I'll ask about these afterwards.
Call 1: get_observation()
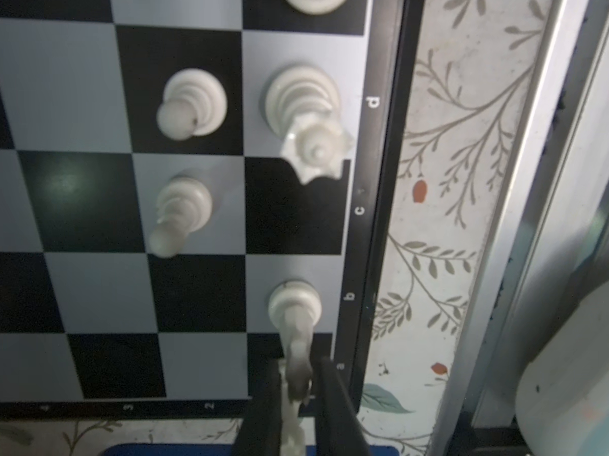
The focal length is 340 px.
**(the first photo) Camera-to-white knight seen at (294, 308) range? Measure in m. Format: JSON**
{"estimate_m": 0.107}

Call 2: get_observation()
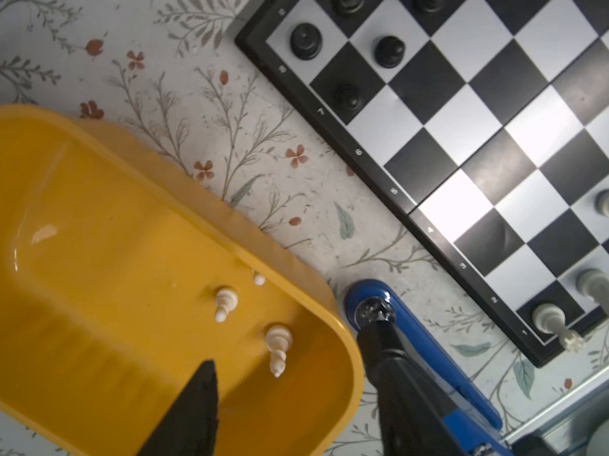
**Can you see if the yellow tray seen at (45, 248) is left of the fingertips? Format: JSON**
{"estimate": true}

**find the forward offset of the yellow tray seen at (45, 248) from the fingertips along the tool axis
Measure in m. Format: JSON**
{"estimate_m": 0.138}

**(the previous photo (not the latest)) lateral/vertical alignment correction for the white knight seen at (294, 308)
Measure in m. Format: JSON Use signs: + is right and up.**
{"right_m": 0.000, "up_m": 0.007}

